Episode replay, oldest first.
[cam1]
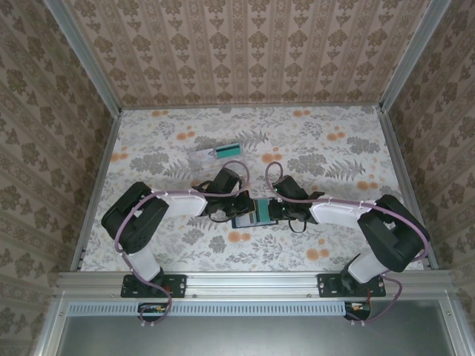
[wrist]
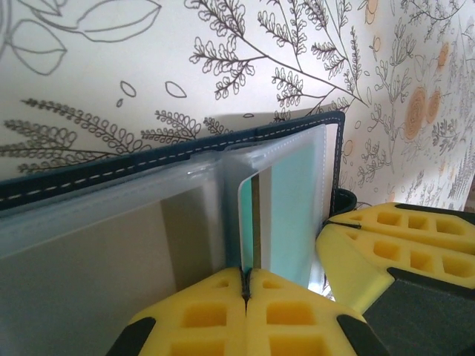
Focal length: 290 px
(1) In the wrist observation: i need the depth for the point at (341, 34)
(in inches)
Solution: 4.9 inches
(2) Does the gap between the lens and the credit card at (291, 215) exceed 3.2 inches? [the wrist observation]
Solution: yes
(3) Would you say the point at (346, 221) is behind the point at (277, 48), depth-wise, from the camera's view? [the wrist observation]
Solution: yes
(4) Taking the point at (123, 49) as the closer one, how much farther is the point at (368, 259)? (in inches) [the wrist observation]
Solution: 1.7 inches
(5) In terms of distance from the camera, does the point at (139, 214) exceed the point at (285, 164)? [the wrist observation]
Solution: no
